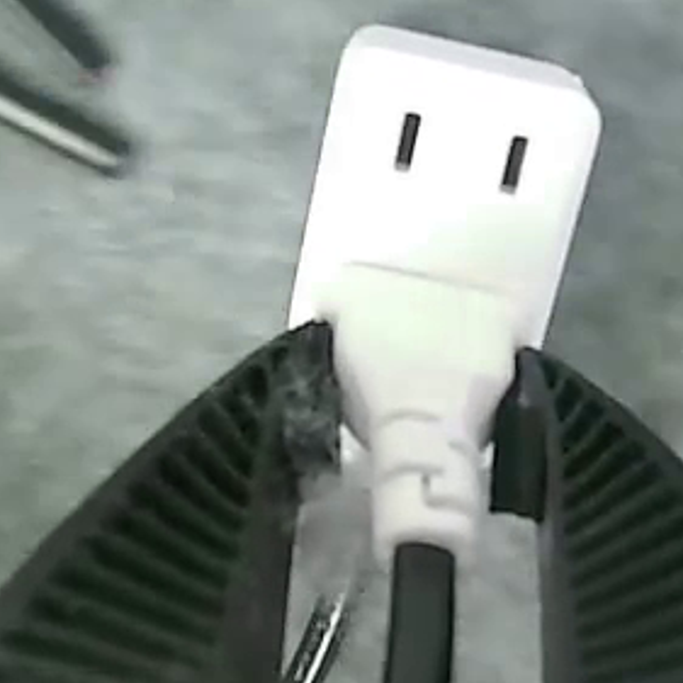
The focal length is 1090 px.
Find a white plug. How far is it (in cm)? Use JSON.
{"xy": [458, 149], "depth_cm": 12.2}
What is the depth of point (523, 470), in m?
0.114
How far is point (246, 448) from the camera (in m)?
0.105
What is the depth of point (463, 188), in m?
0.124
